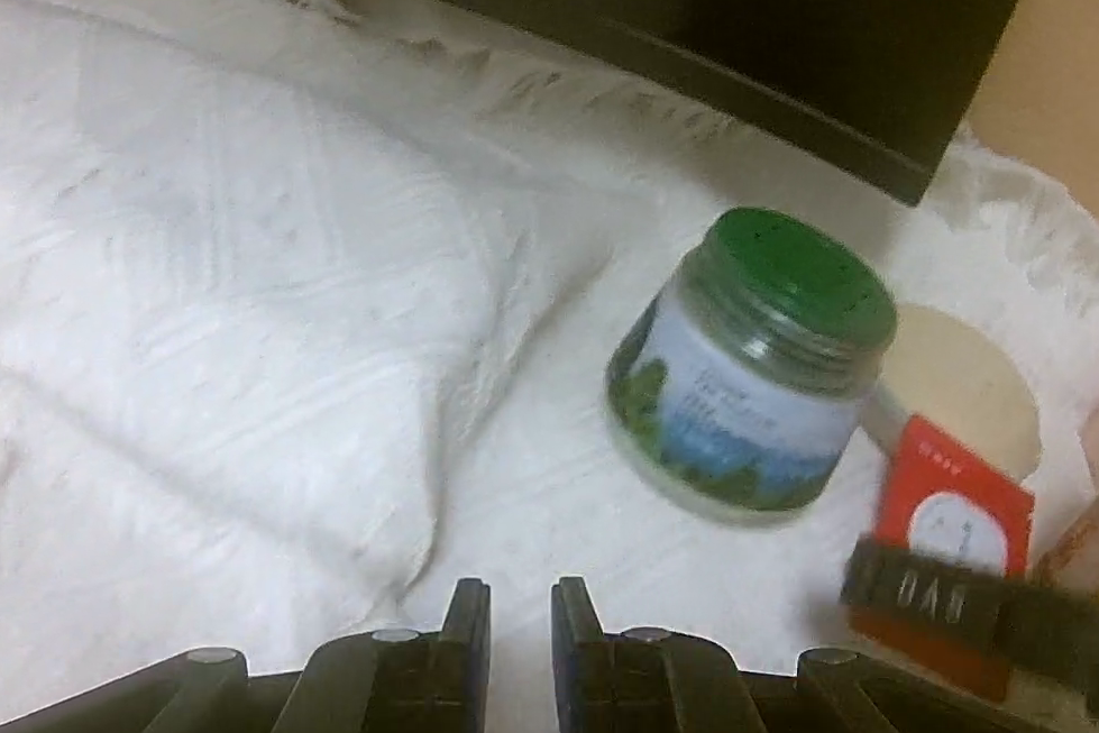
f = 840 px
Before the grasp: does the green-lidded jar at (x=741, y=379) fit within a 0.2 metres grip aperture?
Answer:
yes
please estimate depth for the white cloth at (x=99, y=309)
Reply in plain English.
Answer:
The white cloth at (x=99, y=309) sits about 0.211 metres away.
